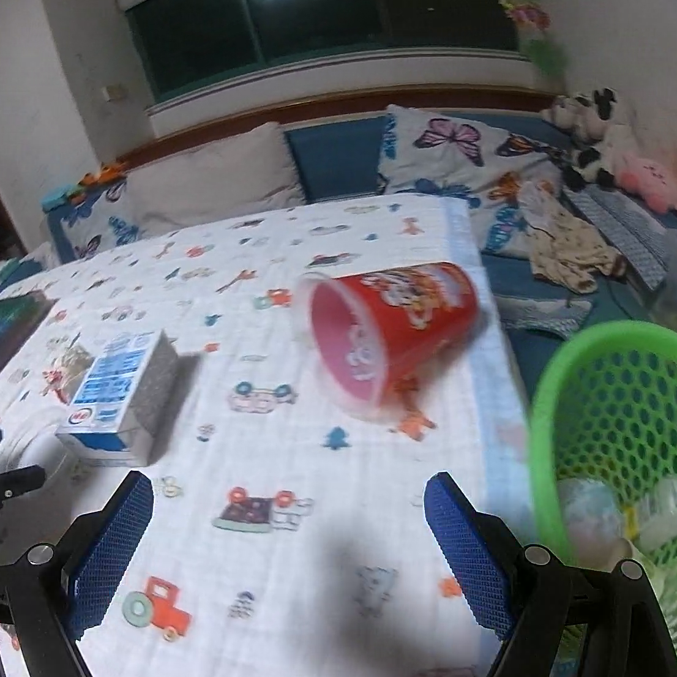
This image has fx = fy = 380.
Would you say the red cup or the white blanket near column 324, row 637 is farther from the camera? the red cup
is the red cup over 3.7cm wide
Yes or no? yes
